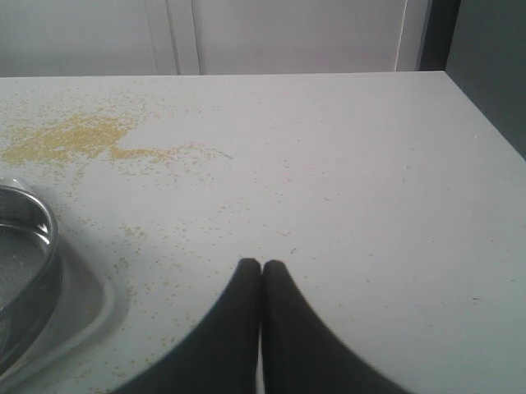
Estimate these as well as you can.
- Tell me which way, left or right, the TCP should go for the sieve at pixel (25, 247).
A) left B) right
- A
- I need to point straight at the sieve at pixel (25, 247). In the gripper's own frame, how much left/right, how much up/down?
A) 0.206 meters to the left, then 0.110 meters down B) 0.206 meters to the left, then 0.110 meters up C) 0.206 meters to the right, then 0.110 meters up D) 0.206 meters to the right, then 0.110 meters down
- A
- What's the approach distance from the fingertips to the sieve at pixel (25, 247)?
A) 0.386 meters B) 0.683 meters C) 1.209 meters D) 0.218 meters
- D
